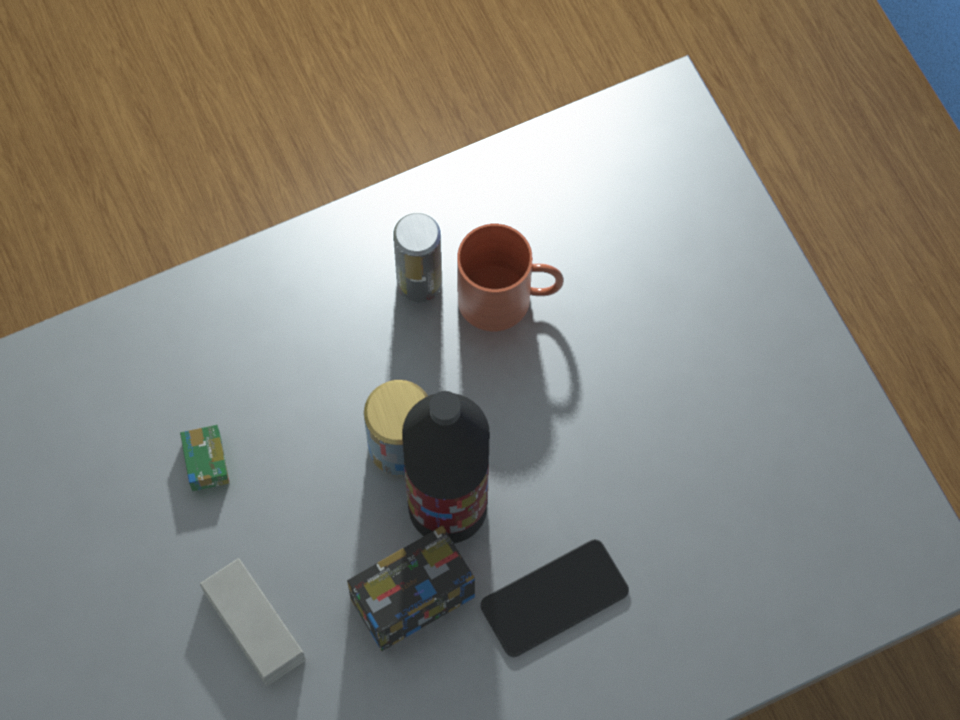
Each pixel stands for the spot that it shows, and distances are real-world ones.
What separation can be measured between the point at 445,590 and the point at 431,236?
388 mm

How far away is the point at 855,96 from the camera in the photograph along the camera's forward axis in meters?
3.164

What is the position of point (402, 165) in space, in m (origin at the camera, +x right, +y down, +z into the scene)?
(-0.120, -0.300, 3.113)

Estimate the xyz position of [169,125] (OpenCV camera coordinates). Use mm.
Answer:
(-483, -365, 3137)

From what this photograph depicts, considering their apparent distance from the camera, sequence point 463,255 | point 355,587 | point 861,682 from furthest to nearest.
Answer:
point 861,682 → point 463,255 → point 355,587

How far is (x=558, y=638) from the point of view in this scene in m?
2.171

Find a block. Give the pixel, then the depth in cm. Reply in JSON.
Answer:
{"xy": [253, 622], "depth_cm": 213.8}

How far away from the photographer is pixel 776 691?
2.150m

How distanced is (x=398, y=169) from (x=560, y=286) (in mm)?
895

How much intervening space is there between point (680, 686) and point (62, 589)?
0.676 meters

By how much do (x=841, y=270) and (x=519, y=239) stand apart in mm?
952

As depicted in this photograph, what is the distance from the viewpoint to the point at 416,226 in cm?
220.8

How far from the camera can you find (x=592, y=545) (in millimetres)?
2202

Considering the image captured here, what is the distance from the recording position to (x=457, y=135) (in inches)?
123.36

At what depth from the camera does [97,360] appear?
229.0cm

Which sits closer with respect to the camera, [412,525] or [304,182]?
[412,525]

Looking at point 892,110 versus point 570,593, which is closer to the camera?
point 570,593

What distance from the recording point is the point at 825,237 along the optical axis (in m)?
3.070

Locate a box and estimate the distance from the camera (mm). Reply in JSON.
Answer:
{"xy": [204, 457], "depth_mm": 2216}
